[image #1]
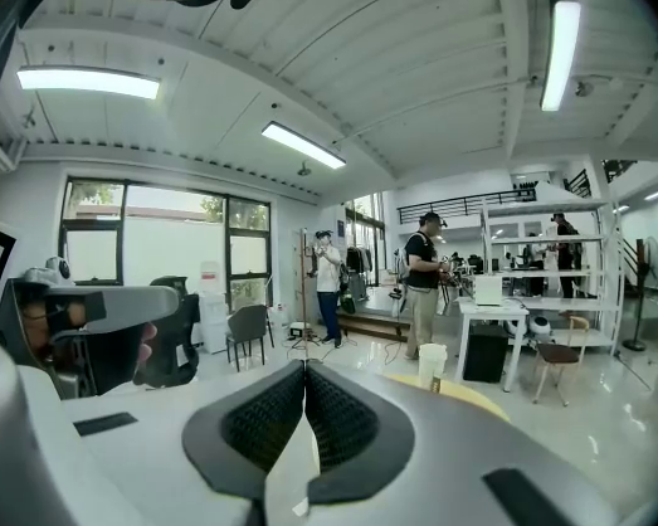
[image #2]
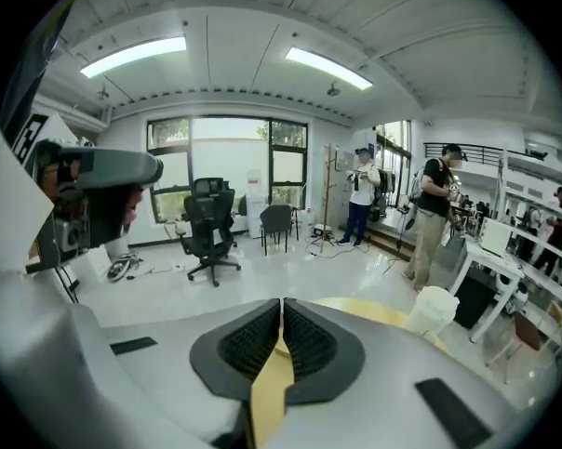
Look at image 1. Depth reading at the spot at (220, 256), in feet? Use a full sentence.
The scene depth at the spot at (220, 256) is 10ft.
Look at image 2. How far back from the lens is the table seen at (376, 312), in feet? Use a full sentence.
From where the picture was taken, the table seen at (376, 312) is about 1ft away.
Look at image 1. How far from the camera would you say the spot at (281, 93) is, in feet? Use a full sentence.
The estimated depth of the spot at (281, 93) from the camera is 4ft.
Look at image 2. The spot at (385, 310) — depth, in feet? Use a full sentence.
The camera sees the spot at (385, 310) at a depth of 1ft.
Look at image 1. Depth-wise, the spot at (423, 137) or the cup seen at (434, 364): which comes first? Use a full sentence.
The spot at (423, 137) and the cup seen at (434, 364) differ in depth, and the closer of them is the cup seen at (434, 364).
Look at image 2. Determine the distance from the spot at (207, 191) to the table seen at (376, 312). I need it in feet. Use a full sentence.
The vector from the spot at (207, 191) to the table seen at (376, 312) has a length of 5ft.
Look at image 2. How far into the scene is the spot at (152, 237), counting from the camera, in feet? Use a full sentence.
Seen from the camera, the spot at (152, 237) lies at a depth of 8ft.
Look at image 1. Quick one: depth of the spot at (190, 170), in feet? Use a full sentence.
In camera coordinates, the spot at (190, 170) has a depth of 7ft.
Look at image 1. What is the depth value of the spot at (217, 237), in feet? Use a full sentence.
By my estimate, the spot at (217, 237) is 10ft from the camera.
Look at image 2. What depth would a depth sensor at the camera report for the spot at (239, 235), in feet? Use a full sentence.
Looking through the camera, the spot at (239, 235) is about 10ft away.
